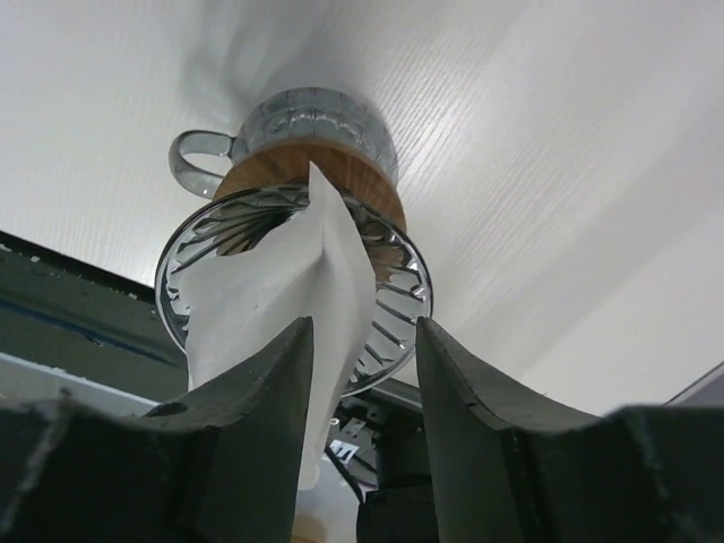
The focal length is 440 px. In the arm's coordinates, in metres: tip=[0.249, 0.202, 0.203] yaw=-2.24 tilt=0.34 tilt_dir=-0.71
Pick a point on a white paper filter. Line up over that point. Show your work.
White paper filter: at (308, 268)
Where the gripper would land: (363, 324)
Gap right in the image ~ -0.018 m
Gap up in the image ~ 0.019 m
Image right, in the arm's axes = (cos(yaw), sin(yaw)) = (cos(-2.24), sin(-2.24)) = (-0.620, -0.784)
Image up, in the arm's axes = (-sin(yaw), cos(yaw)) = (0.784, -0.620)
Move = gap right * image right + gap up * image up = -0.018 * (-0.620, -0.784) + 0.019 * (0.784, -0.620) = (0.026, 0.002) m
New position = tip + move = (0.249, 0.202) + (0.026, 0.002) = (0.275, 0.204) m
Distance to move = sqrt(0.026**2 + 0.002**2) = 0.026 m
Lined up before the move (within 0.02 m)? 0.026 >= 0.02, so no
